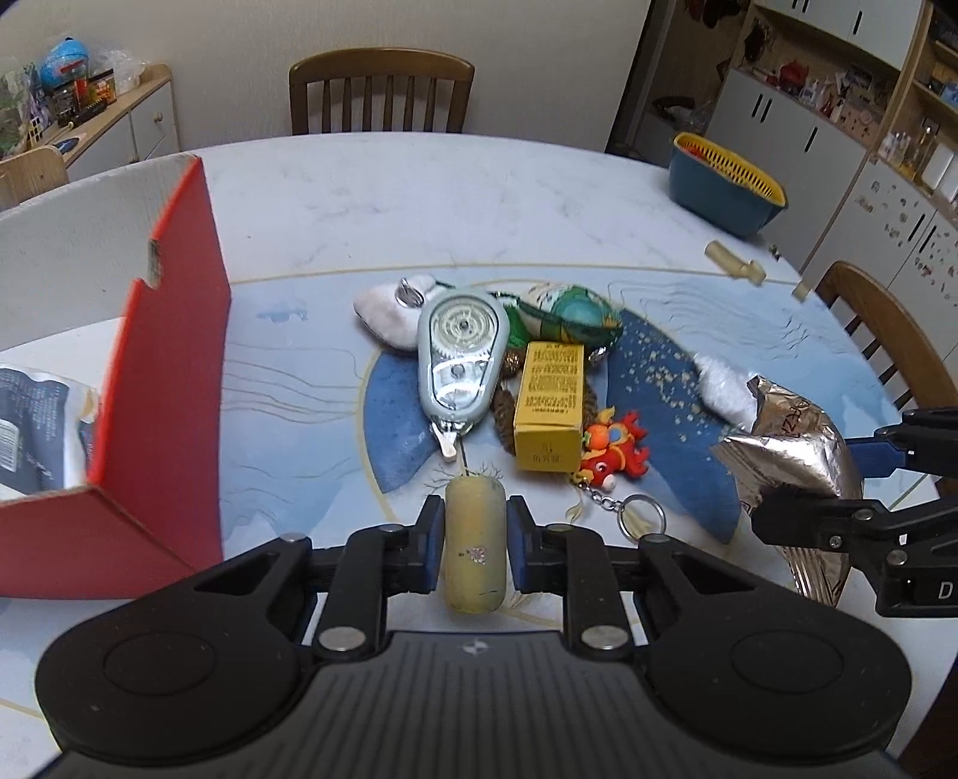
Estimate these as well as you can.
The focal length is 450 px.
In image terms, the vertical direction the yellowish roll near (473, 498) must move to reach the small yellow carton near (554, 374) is up.
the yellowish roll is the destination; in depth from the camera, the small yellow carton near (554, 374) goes closer
